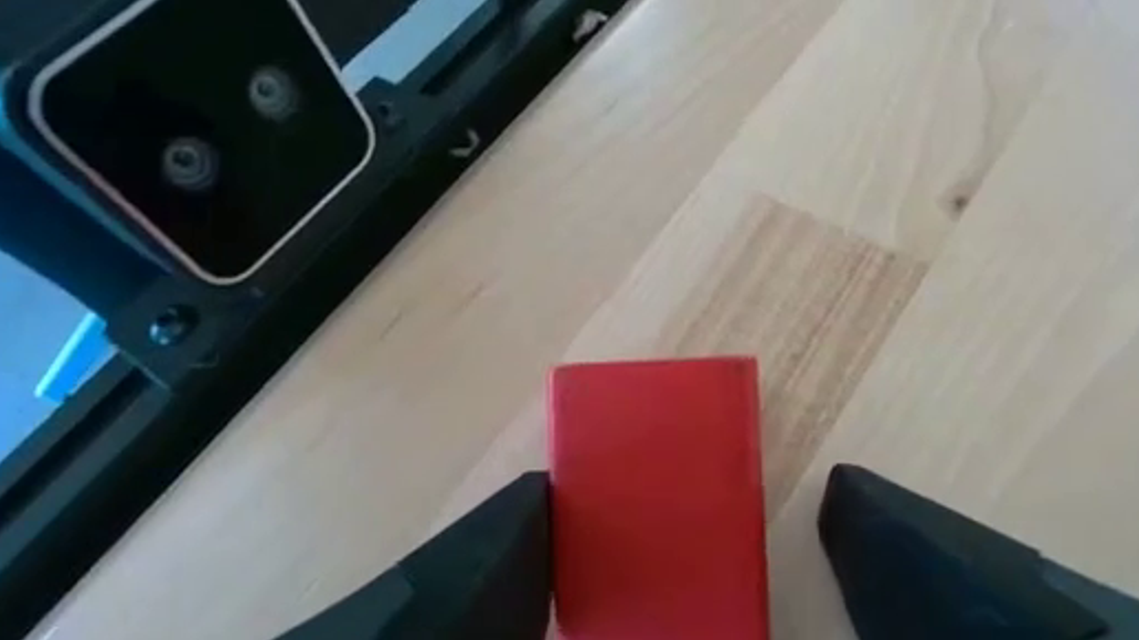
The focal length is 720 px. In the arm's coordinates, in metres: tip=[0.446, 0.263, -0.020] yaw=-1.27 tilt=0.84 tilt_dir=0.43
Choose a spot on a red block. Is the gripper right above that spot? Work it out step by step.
Red block: at (661, 552)
Where the gripper would land: (711, 506)
Error right in the picture ~ -0.006 m
Error up in the picture ~ -0.011 m
Picture right, in the arm's axes = (cos(yaw), sin(yaw)) = (cos(-1.27), sin(-1.27)) = (0.296, -0.955)
Picture up, in the arm's axes = (-sin(yaw), cos(yaw)) = (0.955, 0.296)
Move = error right * picture right + error up * picture up = -0.006 * (0.296, -0.955) + (-0.011) * (0.955, 0.296) = (-0.012, 0.002) m
Goal = tip + move = (0.446, 0.263) + (-0.012, 0.002) = (0.434, 0.265) m
Distance to move = sqrt((-0.012)**2 + 0.002**2) = 0.012 m
Lined up (within 0.02 m)? 0.012 < 0.02, so yes
